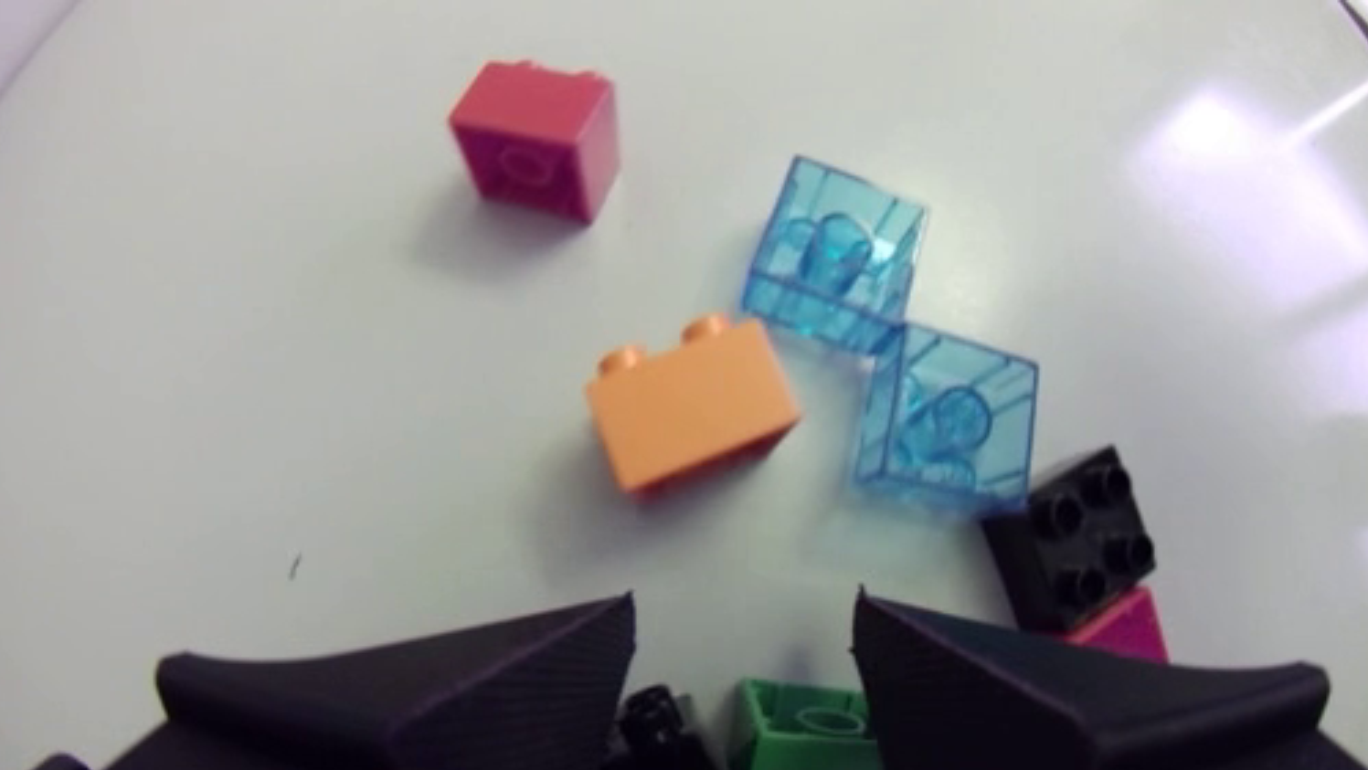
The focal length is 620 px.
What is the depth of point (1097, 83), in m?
0.170
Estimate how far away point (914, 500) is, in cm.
13.0
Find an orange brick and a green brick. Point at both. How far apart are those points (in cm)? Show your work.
Orange brick: pixel (689, 404), depth ≈ 10.0 cm
Green brick: pixel (810, 754), depth ≈ 9.1 cm
Gap in the image plane ≈ 5.9 cm
Depth gap = 10.0 - 9.1 = 0.9 cm
Distance = √(gap in the image plane² + depth gap²) = √(5.9² + 0.9²) = 6.0 cm
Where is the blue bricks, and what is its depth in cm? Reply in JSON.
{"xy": [834, 247], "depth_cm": 12.1}
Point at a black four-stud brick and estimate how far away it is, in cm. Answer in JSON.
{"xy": [1070, 527], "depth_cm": 11.5}
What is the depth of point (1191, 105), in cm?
17.7
